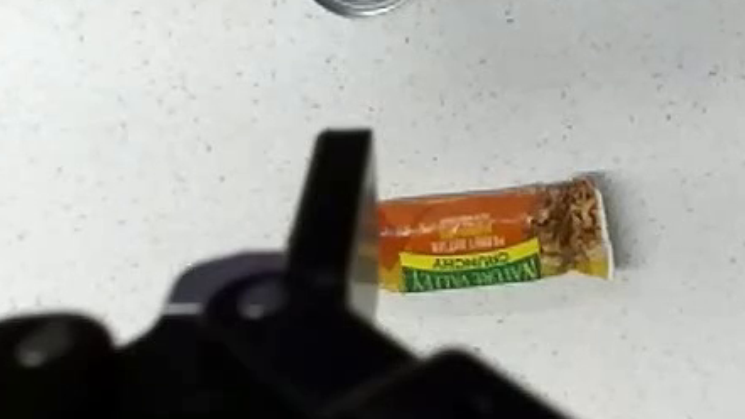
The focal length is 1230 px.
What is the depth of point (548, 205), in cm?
58.3
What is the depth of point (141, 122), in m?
0.59
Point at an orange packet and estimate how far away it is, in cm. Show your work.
Location: (492, 237)
Endpoints: (489, 192), (496, 284)
Size in pixels = √((496 − 489)² + (284 − 192)²) = 92 px
True size ≈ 4.4 cm
Depth = focal length × true size / size in pixels = 1230 × 4.4 / 92 = 58.8 cm
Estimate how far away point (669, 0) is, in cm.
57.1
